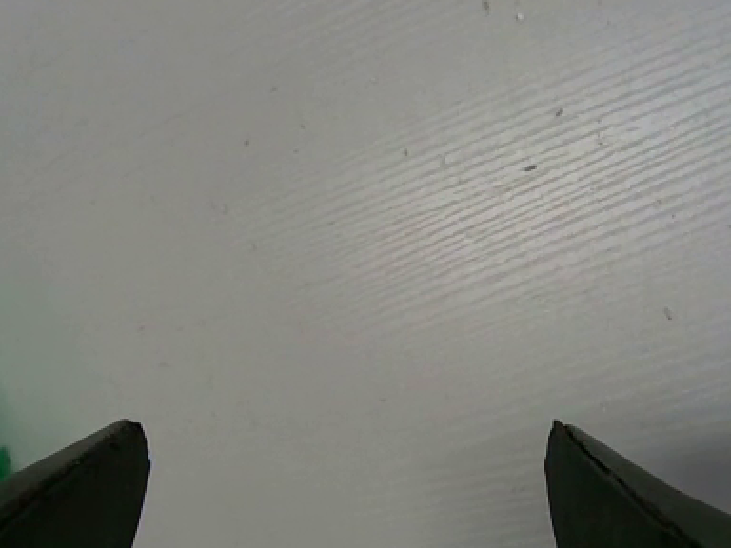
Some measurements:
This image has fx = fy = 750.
Which one is deeper in the image, point x=636, y=356 or point x=351, y=389?
A. point x=636, y=356 B. point x=351, y=389
Answer: B
Which one is deeper in the image, point x=442, y=189 or point x=707, y=284?
A. point x=707, y=284 B. point x=442, y=189
Answer: B
How far away from the viewer does point x=522, y=54 sit?
A. 46.4 cm B. 28.5 cm C. 10.8 cm D. 17.6 cm
Answer: B
